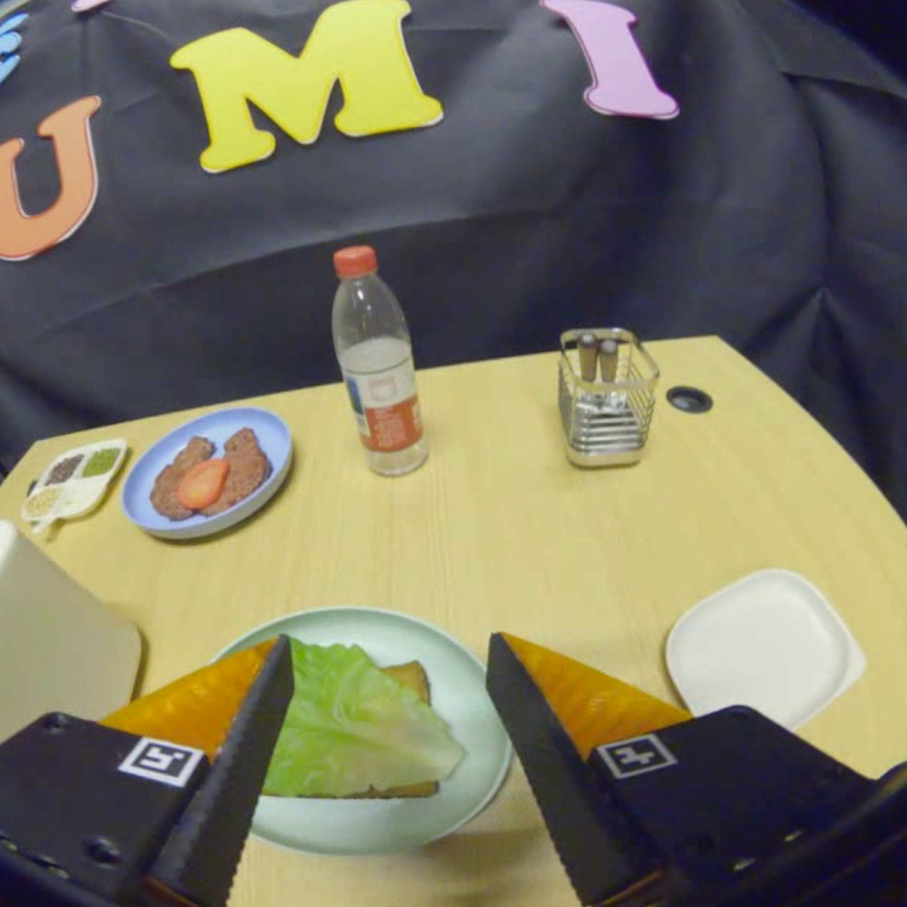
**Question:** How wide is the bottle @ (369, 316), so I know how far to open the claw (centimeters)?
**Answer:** ~5.8 centimetres

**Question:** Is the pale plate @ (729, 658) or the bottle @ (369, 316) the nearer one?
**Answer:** The pale plate

